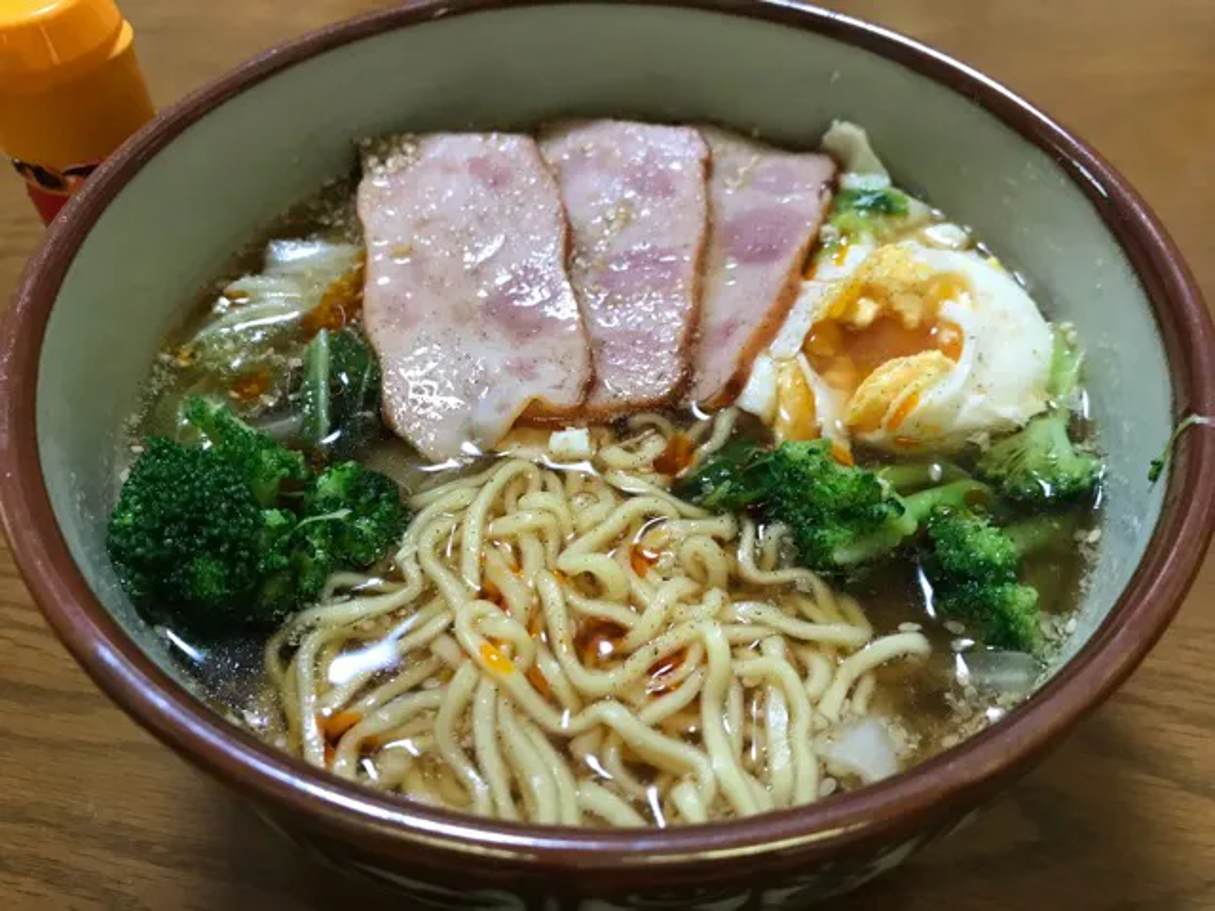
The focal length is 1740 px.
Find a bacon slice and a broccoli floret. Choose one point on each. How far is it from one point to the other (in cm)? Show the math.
Bacon slice: pixel (469, 289), depth ≈ 32.2 cm
Broccoli floret: pixel (821, 501), depth ≈ 28.5 cm
Gap in the image plane ≈ 7.2 cm
Depth gap = 32.2 - 28.5 = 3.7 cm
Total distance = sqrt(gap in the image plane^2 + depth gap^2) = sqrt(7.2^2 + 3.7^2) = 8.1 cm
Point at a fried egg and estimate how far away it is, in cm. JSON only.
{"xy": [906, 350], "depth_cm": 31.8}
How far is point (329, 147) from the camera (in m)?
0.339
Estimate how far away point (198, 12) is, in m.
0.414
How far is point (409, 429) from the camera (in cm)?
30.4
